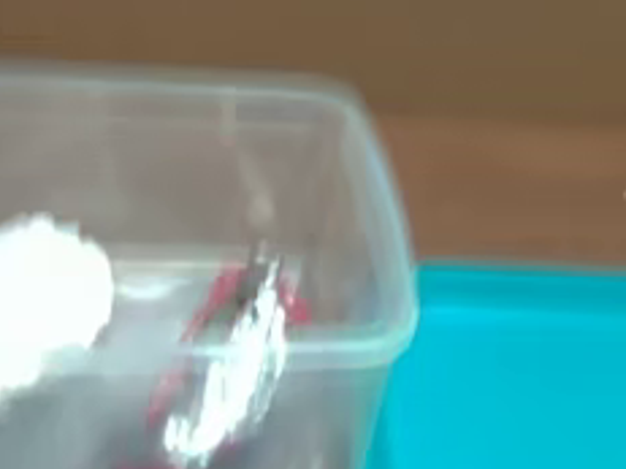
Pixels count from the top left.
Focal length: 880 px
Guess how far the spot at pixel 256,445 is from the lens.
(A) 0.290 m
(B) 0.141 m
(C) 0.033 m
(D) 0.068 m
A

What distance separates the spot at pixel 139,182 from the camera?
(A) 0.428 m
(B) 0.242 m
A

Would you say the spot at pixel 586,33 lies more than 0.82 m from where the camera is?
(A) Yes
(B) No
B

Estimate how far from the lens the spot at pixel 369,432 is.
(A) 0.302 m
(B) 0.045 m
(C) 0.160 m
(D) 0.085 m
A

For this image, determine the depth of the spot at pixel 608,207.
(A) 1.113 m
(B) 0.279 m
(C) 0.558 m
C

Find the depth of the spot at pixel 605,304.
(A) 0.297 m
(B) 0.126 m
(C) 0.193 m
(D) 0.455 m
D

